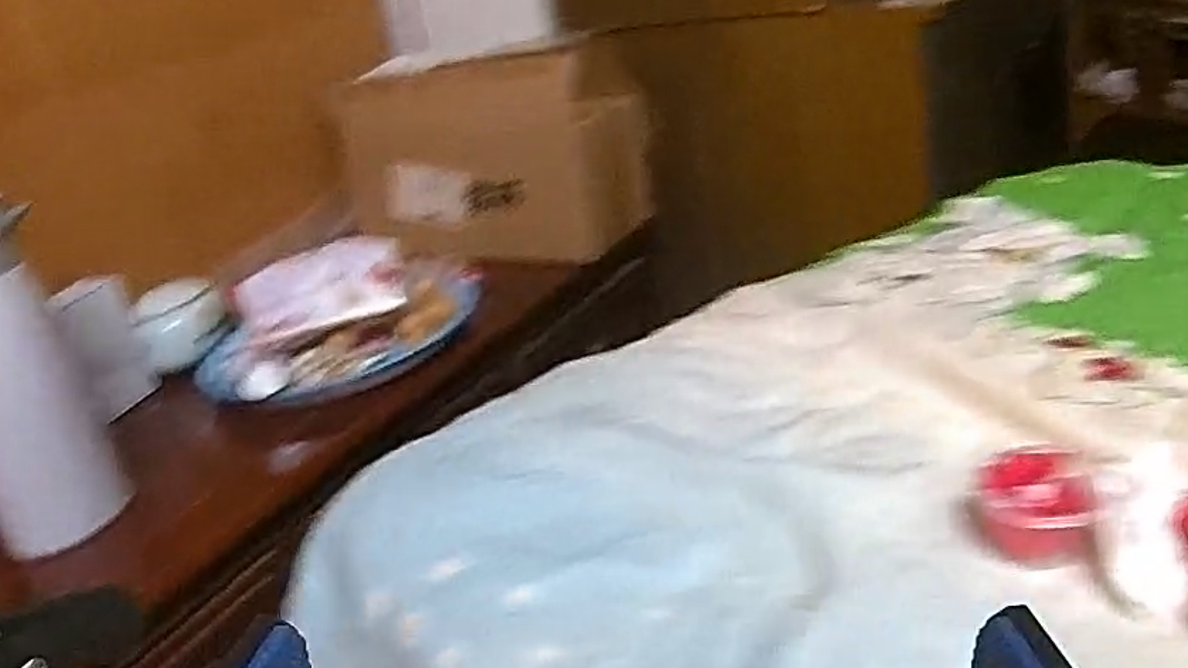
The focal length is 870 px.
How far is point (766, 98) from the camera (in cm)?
111.7
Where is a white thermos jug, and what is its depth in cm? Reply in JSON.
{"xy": [14, 392], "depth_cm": 58.2}
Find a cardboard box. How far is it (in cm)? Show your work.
Position in the image: (510, 156)
Endpoints: (481, 57), (515, 260)
Size in the image = sqrt((515 - 481)^2 + (260 - 57)^2) = 206 px
Actual size: about 26.5 cm
Distance from the camera = focal length * actual size / size in the image = 870 * 26.5 / 206 = 111.9 cm
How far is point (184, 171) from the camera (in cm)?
101.8
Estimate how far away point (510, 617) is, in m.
0.362
